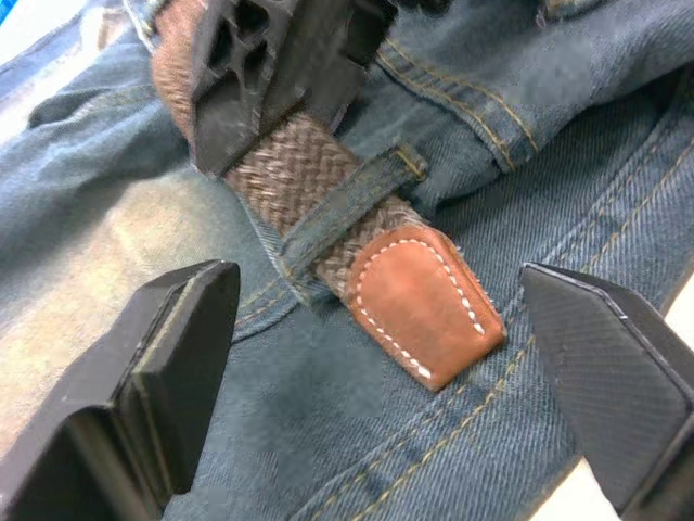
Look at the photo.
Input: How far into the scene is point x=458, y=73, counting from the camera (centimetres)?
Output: 13.4 centimetres.
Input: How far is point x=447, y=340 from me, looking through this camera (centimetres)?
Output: 10.1 centimetres.
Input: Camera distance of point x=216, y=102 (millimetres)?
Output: 113 millimetres.
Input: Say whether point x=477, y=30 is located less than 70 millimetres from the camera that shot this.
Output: Nope.
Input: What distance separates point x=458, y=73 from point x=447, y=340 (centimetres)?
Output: 8.5 centimetres.
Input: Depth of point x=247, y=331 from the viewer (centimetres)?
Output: 13.0 centimetres.
